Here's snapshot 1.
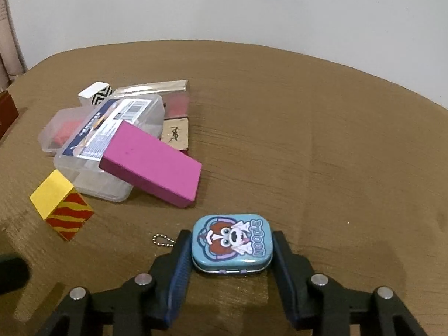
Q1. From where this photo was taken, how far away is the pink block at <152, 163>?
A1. 0.12 m

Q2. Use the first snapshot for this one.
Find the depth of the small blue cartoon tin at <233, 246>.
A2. 0.10 m

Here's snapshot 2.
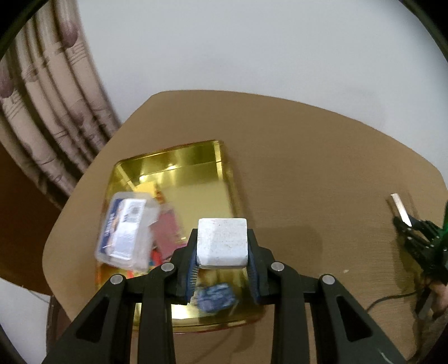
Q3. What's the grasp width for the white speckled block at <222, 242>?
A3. 0.03 m

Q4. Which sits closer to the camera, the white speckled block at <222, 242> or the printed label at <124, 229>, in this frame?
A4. the white speckled block

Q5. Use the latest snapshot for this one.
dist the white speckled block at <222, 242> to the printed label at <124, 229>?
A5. 0.13 m

